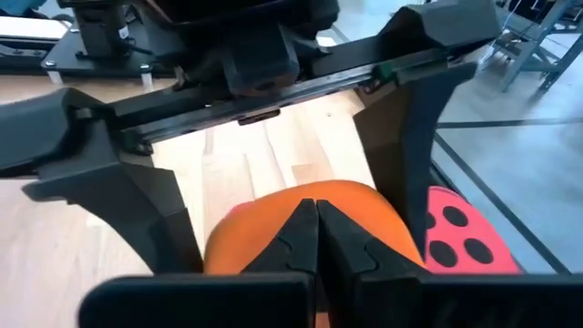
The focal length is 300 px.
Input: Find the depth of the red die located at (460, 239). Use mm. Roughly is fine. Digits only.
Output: 184
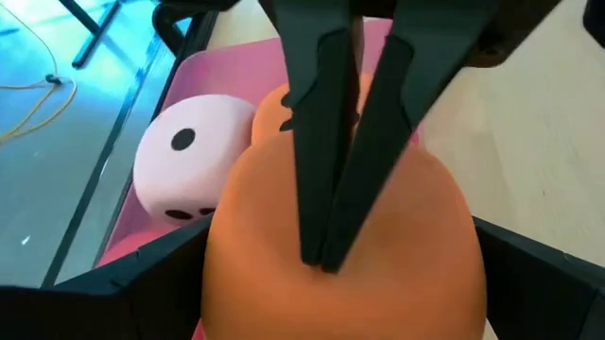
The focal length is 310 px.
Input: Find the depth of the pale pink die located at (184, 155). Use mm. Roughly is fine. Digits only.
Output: 185
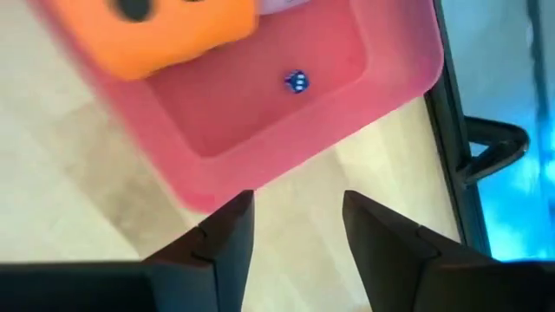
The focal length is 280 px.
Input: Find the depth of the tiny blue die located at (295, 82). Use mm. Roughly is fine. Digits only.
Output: 222
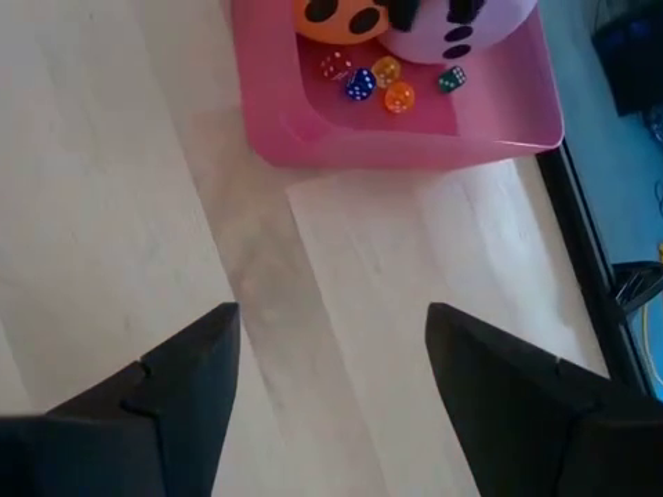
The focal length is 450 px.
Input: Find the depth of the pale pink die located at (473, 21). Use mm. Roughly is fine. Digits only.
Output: 258
